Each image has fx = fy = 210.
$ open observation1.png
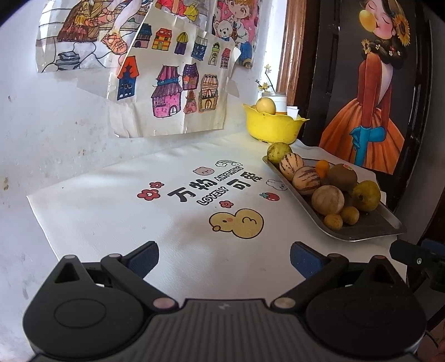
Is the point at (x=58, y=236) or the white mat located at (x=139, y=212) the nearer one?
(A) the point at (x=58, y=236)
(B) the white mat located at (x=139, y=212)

A

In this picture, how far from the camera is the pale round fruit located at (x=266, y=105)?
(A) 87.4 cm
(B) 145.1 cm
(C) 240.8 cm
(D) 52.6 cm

D

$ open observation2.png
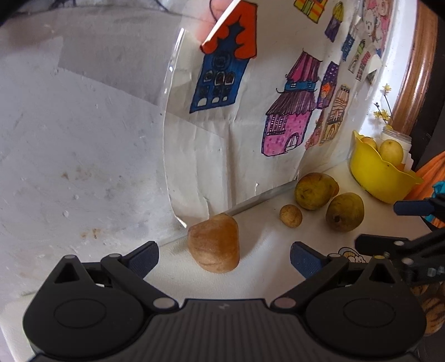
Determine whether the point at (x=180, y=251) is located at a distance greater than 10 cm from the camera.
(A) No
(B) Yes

B

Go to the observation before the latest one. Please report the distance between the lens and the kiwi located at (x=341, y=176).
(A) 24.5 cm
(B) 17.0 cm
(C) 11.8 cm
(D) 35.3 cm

D

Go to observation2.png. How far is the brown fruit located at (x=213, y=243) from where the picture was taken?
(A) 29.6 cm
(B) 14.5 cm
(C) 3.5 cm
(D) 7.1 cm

B

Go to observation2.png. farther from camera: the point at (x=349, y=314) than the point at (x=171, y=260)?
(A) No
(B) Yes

A

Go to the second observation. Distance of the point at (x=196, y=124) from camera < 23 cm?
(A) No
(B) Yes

B

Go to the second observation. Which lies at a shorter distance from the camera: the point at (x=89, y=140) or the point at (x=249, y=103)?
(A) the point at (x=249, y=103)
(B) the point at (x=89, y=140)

B

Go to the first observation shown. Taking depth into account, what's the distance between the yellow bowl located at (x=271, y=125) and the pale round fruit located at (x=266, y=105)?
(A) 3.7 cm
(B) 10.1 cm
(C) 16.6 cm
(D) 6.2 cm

D

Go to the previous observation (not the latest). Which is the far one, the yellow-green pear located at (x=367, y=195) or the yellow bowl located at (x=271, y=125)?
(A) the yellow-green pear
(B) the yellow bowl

B

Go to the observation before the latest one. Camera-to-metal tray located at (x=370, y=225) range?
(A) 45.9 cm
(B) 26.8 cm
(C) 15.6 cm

B

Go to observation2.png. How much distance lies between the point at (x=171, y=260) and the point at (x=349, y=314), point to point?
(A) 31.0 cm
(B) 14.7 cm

B

